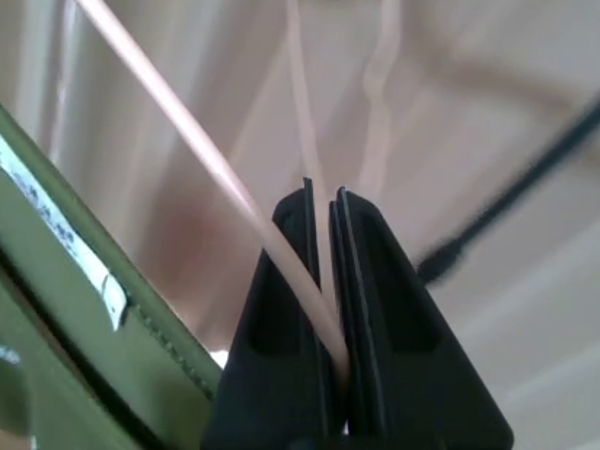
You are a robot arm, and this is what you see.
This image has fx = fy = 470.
Range to pixel x=268, y=77?
about 26.7 in
Which is further off, pixel x=251, y=69 or pixel x=580, y=5?
pixel x=251, y=69
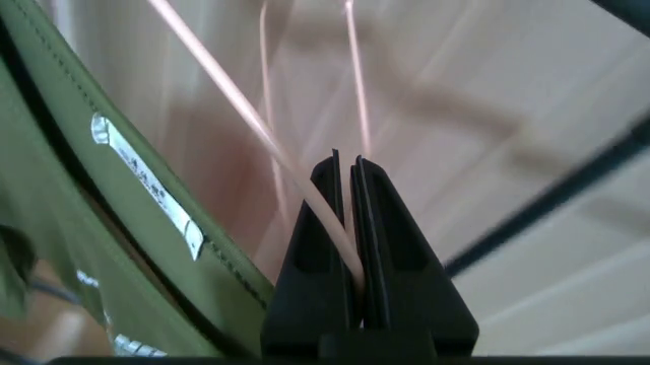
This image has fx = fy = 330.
Range to pixel x=604, y=89?
about 18.1 in
Which is further off, pixel x=425, y=44 or pixel x=554, y=343?
pixel x=554, y=343
